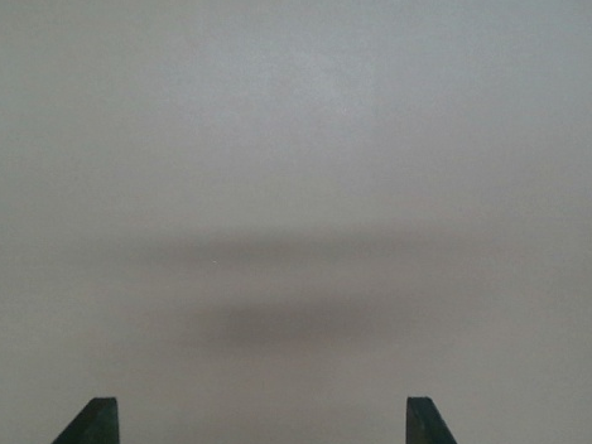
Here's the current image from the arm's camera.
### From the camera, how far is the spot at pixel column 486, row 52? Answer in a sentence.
The spot at pixel column 486, row 52 appears at a camera distance of 19.7 inches.

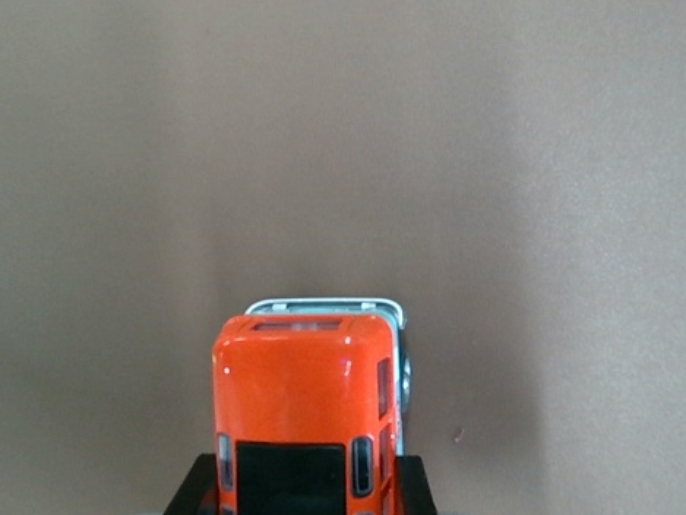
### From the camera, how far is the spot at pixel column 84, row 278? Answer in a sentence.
The spot at pixel column 84, row 278 appears at a camera distance of 8.2 inches.

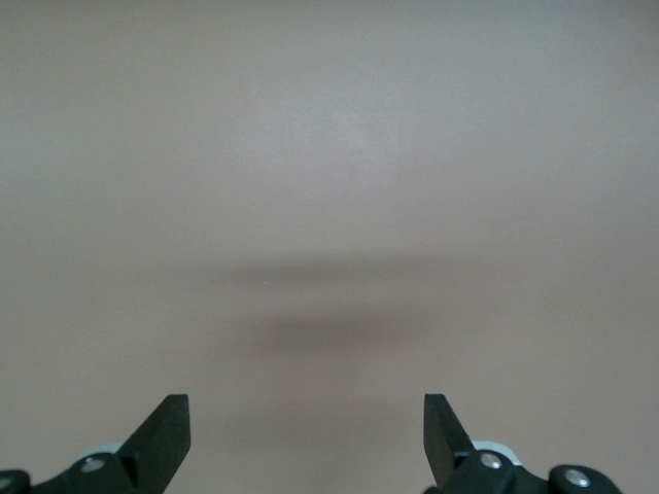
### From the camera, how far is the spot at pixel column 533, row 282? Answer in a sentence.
The spot at pixel column 533, row 282 appears at a camera distance of 20.9 inches.

